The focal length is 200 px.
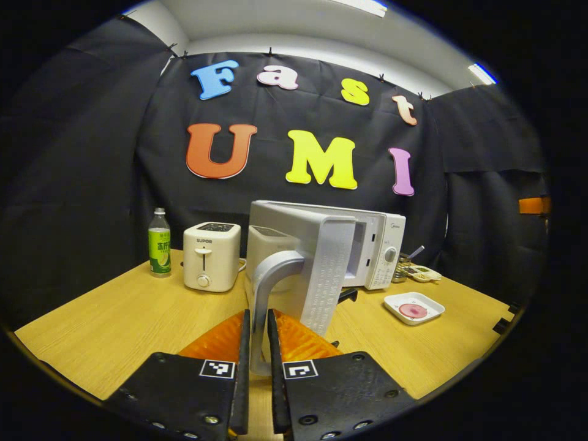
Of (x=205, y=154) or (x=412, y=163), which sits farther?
(x=412, y=163)

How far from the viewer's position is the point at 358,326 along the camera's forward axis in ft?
1.05

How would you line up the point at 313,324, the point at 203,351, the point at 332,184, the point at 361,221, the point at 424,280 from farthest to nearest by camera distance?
1. the point at 332,184
2. the point at 424,280
3. the point at 361,221
4. the point at 313,324
5. the point at 203,351

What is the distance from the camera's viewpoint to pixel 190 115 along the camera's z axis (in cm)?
67.1

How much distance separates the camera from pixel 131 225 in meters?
0.60

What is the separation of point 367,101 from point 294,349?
4.131 ft

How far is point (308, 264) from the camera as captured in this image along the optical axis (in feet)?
0.43

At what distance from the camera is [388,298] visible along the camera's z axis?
42.7cm

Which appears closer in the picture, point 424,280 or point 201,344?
point 201,344

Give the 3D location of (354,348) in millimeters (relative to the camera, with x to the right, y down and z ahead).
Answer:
(113, 237, 250)

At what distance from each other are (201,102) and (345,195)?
2.730 feet

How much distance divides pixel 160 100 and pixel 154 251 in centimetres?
79.0

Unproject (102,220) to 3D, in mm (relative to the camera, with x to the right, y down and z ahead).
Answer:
(-689, -2, 457)

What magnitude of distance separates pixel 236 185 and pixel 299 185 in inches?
10.30

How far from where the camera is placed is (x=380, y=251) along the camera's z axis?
0.47 m

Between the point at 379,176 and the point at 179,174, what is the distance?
90.2 cm

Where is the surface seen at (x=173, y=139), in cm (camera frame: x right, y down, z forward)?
(-49.2, -39.3, 64.2)

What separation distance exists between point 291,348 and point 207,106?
0.99 m

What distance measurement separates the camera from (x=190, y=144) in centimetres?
67.9

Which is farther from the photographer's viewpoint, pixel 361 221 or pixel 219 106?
pixel 219 106

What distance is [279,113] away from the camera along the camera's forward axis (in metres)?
0.79

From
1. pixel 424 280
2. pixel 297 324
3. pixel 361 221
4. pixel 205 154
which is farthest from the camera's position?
pixel 205 154

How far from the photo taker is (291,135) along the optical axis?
0.81m
